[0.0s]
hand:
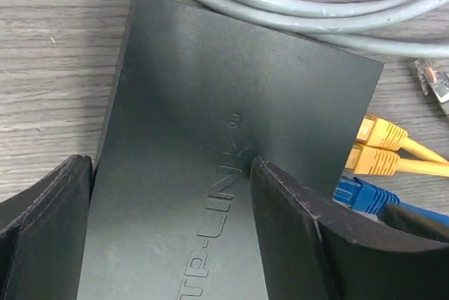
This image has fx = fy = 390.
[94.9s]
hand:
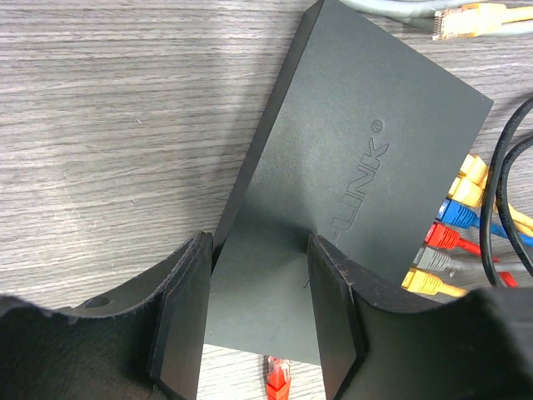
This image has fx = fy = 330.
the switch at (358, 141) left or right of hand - right
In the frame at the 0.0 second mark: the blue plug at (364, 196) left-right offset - right: 85 mm
